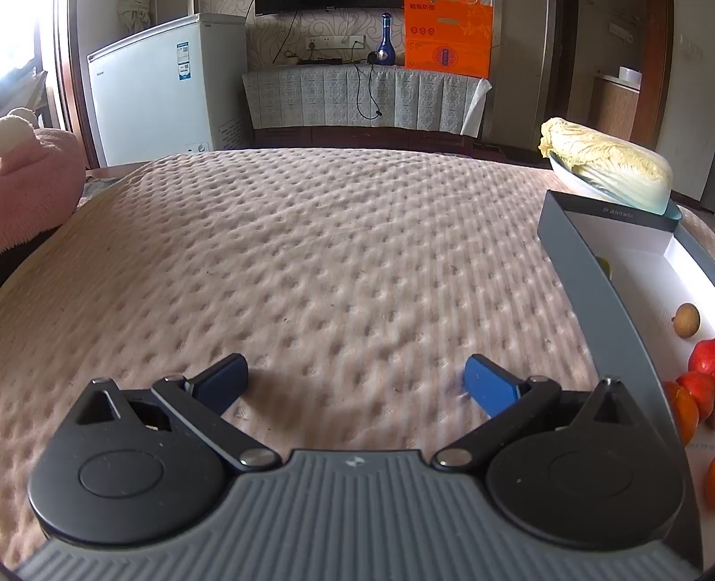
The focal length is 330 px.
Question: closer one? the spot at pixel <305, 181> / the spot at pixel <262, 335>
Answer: the spot at pixel <262, 335>

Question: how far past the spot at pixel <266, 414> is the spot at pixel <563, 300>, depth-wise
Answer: about 56 mm

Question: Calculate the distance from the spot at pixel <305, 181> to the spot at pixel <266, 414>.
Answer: about 252 mm

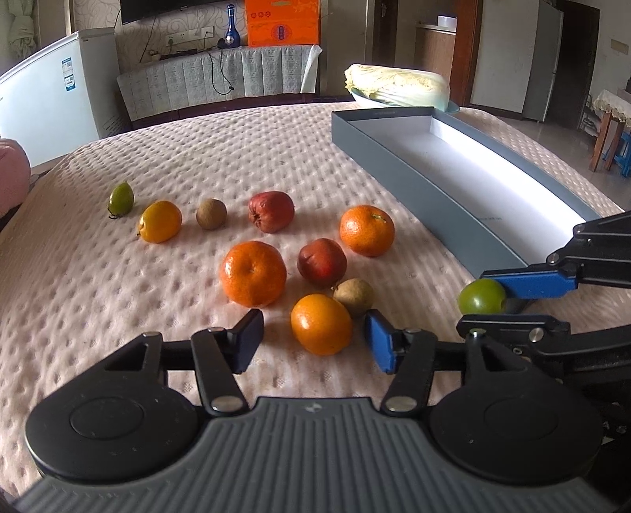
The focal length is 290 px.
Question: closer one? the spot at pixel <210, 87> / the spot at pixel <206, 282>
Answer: the spot at pixel <206, 282>

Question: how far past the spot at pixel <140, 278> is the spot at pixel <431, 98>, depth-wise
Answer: about 231 mm

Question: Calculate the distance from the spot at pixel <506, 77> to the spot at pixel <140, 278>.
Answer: about 3226 mm

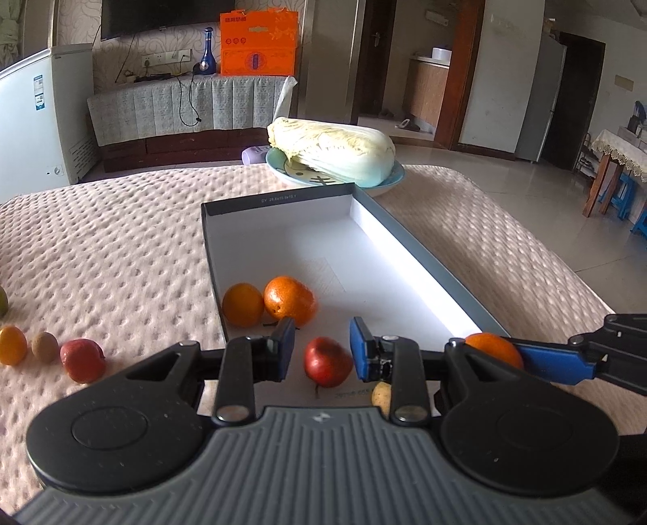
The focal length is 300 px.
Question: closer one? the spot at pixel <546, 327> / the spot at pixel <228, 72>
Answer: the spot at pixel <546, 327>

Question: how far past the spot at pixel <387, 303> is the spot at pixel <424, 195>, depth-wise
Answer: about 186 mm

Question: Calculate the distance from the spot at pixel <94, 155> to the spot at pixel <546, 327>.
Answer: about 2238 mm

